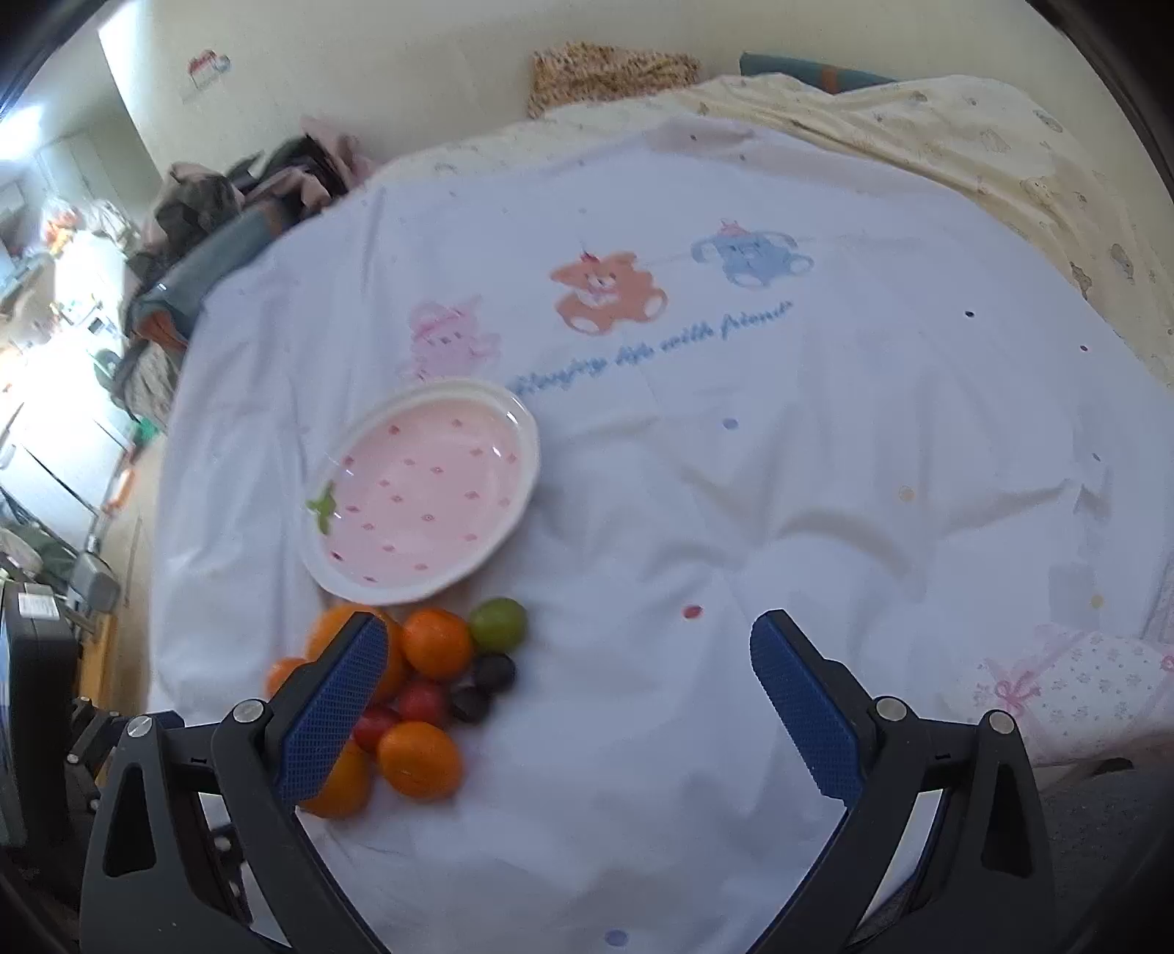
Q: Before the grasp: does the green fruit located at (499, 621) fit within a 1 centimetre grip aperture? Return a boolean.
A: False
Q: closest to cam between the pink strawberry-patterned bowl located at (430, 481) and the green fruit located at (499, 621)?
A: The green fruit.
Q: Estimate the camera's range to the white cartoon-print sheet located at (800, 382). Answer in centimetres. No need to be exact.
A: ~30 centimetres.
